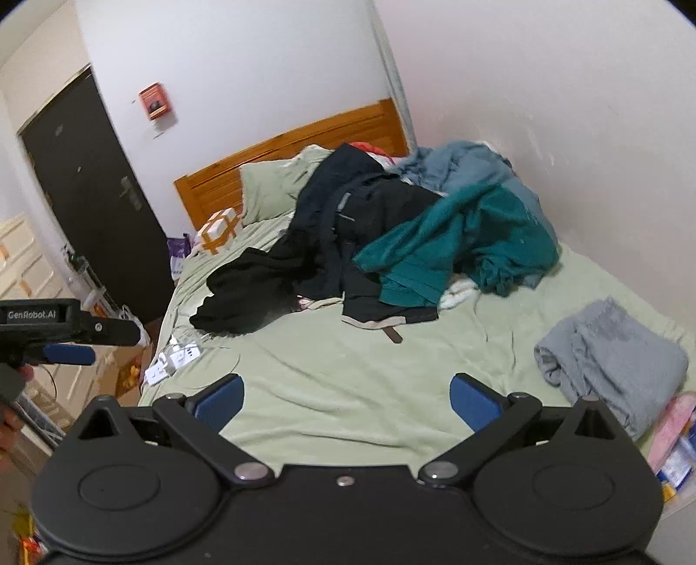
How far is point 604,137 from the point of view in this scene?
0.57 metres

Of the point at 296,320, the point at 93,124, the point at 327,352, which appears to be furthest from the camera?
the point at 93,124

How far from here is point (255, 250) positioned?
3.483 ft

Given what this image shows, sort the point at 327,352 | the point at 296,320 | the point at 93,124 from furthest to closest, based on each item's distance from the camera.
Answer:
the point at 93,124, the point at 296,320, the point at 327,352

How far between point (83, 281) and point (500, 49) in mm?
2772

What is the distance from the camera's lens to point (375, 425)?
612mm

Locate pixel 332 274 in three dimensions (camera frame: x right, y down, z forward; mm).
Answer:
(-51, -76, 998)

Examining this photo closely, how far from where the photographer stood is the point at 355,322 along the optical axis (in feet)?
2.86

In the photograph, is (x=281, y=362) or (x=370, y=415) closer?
(x=370, y=415)

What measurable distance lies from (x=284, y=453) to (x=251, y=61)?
1.98 metres

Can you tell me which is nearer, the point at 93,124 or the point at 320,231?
the point at 320,231

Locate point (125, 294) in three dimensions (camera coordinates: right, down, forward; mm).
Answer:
(-1726, -38, 2097)

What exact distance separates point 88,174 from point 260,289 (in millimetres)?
1856

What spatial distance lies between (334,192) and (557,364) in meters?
0.77

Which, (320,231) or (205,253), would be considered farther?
(205,253)

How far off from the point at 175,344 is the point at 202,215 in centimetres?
120.9

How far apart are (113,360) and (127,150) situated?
1378 mm

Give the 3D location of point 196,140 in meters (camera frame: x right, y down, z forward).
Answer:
(-0.935, -0.976, 1.678)

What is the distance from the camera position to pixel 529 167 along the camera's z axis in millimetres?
963

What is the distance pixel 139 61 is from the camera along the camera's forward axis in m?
1.28

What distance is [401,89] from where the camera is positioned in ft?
5.49

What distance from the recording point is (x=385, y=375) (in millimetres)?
704

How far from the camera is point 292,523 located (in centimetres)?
4.4
